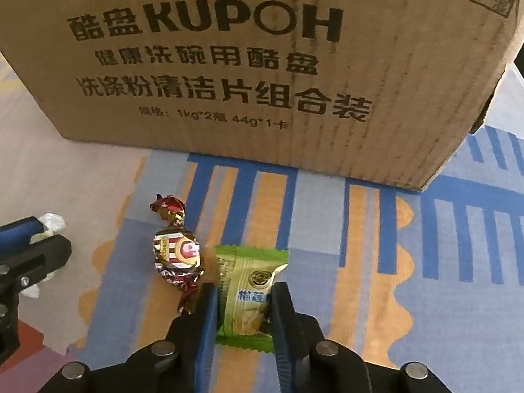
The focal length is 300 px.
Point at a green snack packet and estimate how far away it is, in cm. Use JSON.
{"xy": [248, 271], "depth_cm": 11.8}
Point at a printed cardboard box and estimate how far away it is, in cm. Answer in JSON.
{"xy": [335, 25], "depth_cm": 7.4}
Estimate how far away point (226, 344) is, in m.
0.114
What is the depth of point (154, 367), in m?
0.068
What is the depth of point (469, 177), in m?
0.145
